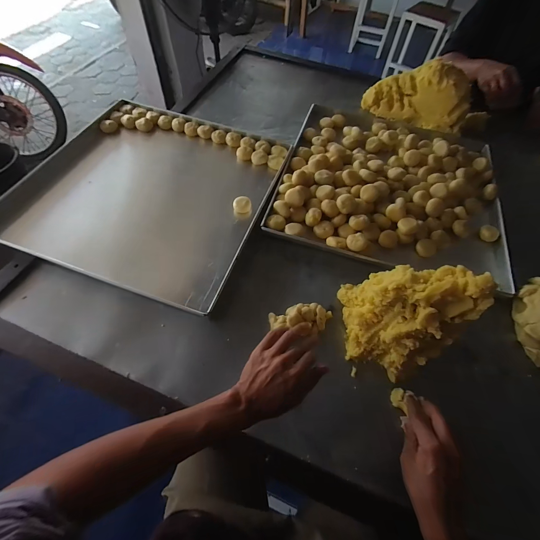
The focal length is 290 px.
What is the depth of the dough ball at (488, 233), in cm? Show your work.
Edge pixels: (478, 233), (500, 233)
Actual span ≈ 4.9 cm
Span in the image = 500 − 478 = 22 px
Distance = focal length × actual span / span in the image = 290 × 4.9 / 22 = 64.6 cm
